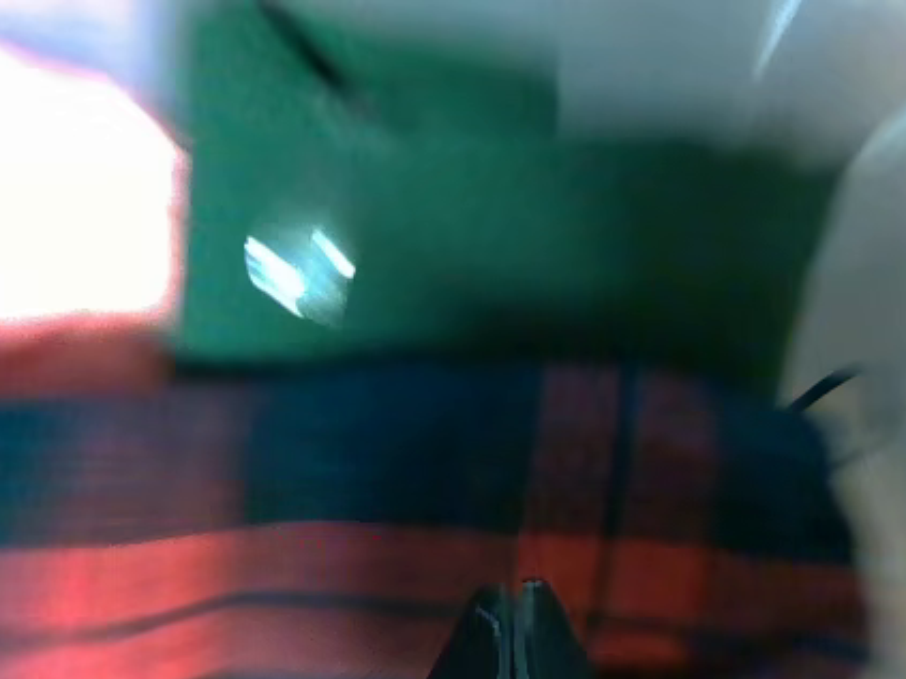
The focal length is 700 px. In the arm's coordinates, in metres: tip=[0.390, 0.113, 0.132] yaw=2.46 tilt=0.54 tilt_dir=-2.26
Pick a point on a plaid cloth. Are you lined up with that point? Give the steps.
Plaid cloth: pixel (155, 579)
Where the gripper would land: (512, 534)
Error right in the picture ≈ -0.093 m
Error up in the picture ≈ -0.007 m
Picture right, in the arm's axes = (cos(yaw), sin(yaw)) = (cos(2.46), sin(2.46)) = (-0.777, 0.630)
Picture up, in the arm's axes = (-sin(yaw), cos(yaw)) = (-0.630, -0.777)
Move = error right · picture right + error up · picture up = -0.093 · (-0.777, 0.630) + (-0.007) · (-0.630, -0.777) = (0.077, -0.053) m
Target = tip + move = (0.390, 0.113) + (0.077, -0.053) = (0.467, 0.060) m
Length of the move = √(0.077² + (-0.053)²) = 0.093 m
Lined up (within 0.02 m)? 0.093 ≥ 0.02, so no
